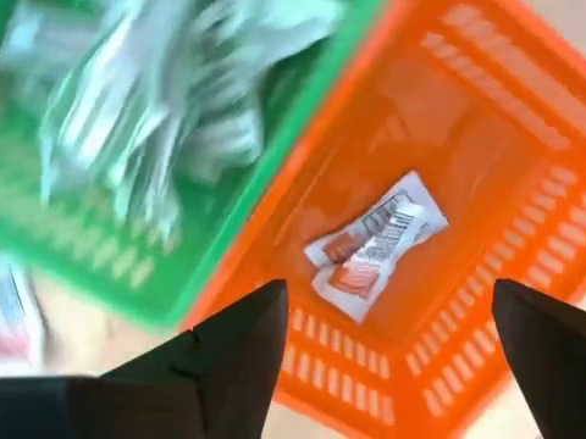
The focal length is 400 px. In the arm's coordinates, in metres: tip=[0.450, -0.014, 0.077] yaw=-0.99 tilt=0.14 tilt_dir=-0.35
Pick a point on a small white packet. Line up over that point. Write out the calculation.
Small white packet: at (350, 284)
Going straight down, the gripper lands at: (357, 226)
Error right in the picture ≈ -0.003 m
Error up in the picture ≈ -0.029 m
Picture right, in the arm's axes = (cos(yaw), sin(yaw)) = (cos(-0.99), sin(-0.99)) = (0.549, -0.836)
Picture up, in the arm's axes = (-sin(yaw), cos(yaw)) = (0.836, 0.549)
Move = error right × picture right + error up × picture up = -0.003 × (0.549, -0.836) + (-0.029) × (0.836, 0.549) = (-0.026, -0.013) m
New position = tip + move = (0.450, -0.014) + (-0.026, -0.013) = (0.424, -0.027) m
Length of the move = √((-0.026)² + (-0.013)²) = 0.029 m
Already lined up (within 0.02 m)? 0.029 ≥ 0.02, so no
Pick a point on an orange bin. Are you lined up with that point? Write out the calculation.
Orange bin: at (469, 103)
Going straight down, the gripper lands at: (357, 226)
Error right in the picture ≈ 0.048 m
Error up in the picture ≈ 0.052 m
Picture right, in the arm's axes = (cos(yaw), sin(yaw)) = (cos(-0.99), sin(-0.99)) = (0.549, -0.836)
Picture up, in the arm's axes = (-sin(yaw), cos(yaw)) = (0.836, 0.549)
Move = error right × picture right + error up × picture up = 0.048 × (0.549, -0.836) + 0.052 × (0.836, 0.549) = (0.070, -0.012) m
New position = tip + move = (0.450, -0.014) + (0.070, -0.012) = (0.520, -0.026) m
Length of the move = √(0.070² + (-0.012)²) = 0.071 m
Lined up (within 0.02 m)? 0.071 ≥ 0.02, so no
